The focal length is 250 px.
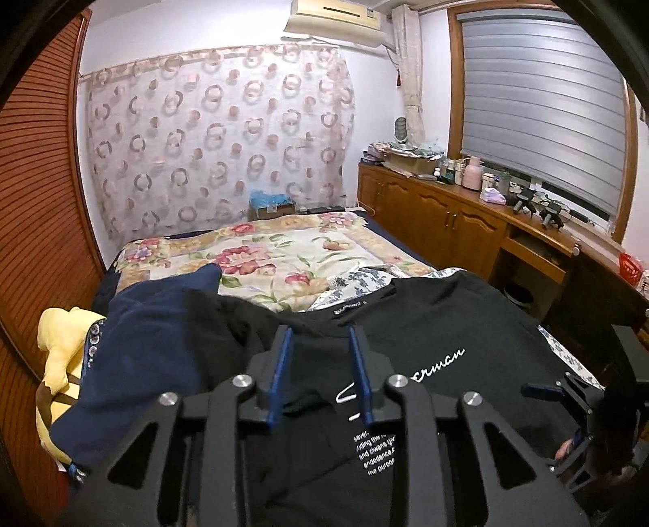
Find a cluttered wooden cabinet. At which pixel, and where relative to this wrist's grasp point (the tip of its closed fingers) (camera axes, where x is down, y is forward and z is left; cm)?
(467,211), offset (-38.2, 115.5, -86.4)

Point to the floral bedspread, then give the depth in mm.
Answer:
[276,251], 1135 mm

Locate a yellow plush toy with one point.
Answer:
[57, 365]

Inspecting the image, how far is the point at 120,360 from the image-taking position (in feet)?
0.550

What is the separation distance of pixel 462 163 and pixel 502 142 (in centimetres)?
38.3

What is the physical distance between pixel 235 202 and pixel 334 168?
0.888 m

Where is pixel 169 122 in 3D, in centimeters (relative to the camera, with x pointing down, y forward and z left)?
(-109.7, 135.4, 114.2)

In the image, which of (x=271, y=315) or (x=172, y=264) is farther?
(x=172, y=264)

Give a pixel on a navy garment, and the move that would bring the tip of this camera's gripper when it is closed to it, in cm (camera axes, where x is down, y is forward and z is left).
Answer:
[146,349], offset (3.9, 4.8, 16.2)

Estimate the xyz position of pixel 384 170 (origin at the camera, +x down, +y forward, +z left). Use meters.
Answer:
(-0.812, 1.891, -0.509)

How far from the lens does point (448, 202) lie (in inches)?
55.23

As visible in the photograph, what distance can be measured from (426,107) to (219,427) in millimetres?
2400

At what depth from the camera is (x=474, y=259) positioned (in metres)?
1.301

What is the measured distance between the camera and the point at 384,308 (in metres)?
0.387

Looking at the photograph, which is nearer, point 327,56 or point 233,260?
point 233,260

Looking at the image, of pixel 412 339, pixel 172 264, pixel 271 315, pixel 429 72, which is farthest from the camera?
pixel 429 72

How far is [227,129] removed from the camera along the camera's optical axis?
1.595 metres

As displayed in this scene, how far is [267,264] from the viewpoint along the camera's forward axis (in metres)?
1.033

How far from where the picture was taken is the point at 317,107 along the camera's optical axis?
1.755 meters

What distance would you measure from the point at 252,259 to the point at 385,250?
0.618 metres

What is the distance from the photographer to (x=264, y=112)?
1642 mm
